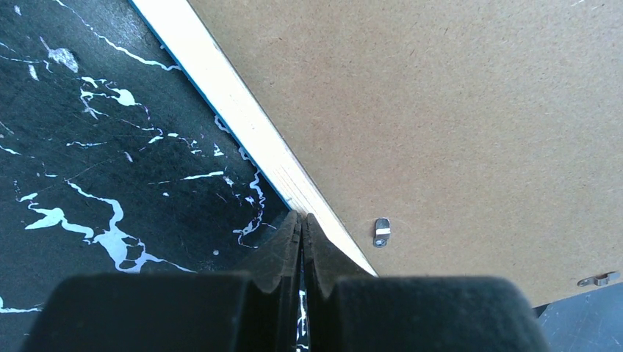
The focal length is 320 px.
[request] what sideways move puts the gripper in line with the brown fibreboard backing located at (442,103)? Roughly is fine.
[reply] Right 71 mm
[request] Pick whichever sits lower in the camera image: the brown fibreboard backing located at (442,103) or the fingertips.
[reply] The fingertips
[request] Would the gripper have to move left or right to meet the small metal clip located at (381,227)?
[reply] Right
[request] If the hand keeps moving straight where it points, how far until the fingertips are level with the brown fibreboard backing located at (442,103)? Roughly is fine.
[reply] 49 mm
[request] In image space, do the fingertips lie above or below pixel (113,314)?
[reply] Above
